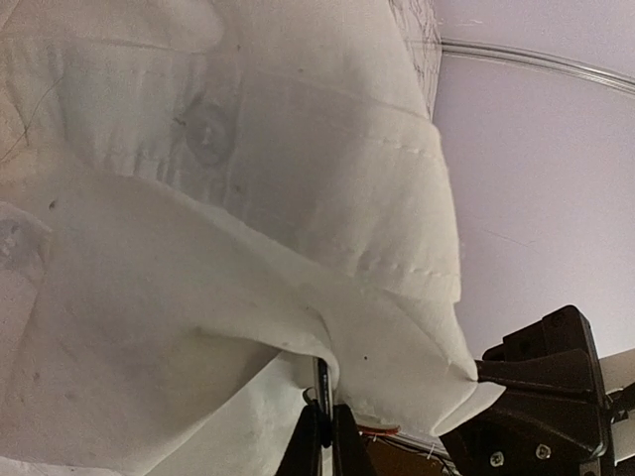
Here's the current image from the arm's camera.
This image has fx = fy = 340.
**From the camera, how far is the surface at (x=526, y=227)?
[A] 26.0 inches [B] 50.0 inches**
[A] 26.0 inches

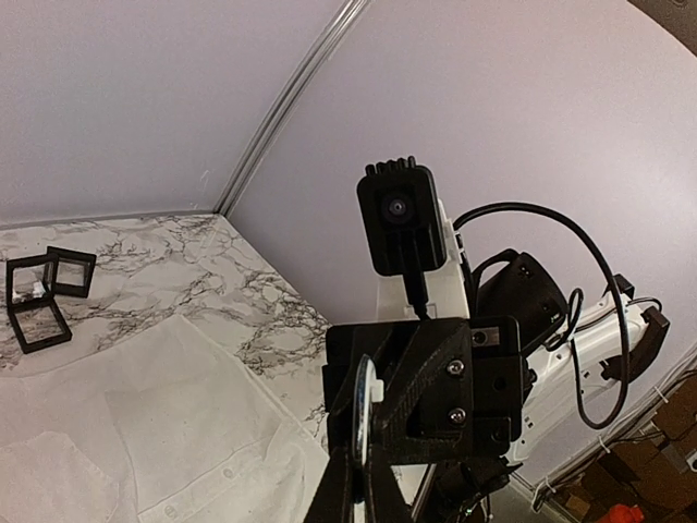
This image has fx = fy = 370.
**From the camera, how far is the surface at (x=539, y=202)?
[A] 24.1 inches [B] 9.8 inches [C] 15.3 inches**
[A] 24.1 inches

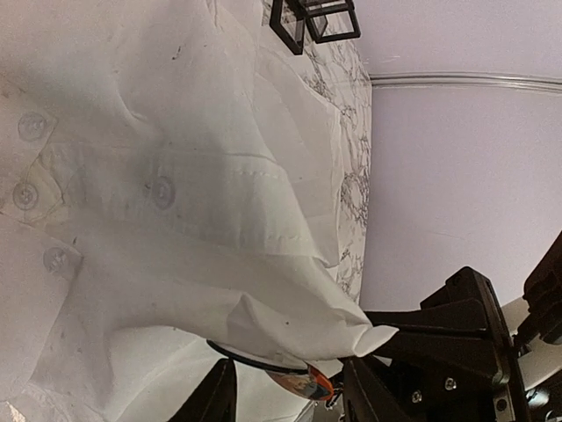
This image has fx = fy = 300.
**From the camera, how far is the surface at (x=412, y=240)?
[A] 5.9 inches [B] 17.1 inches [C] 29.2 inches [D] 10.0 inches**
[C] 29.2 inches

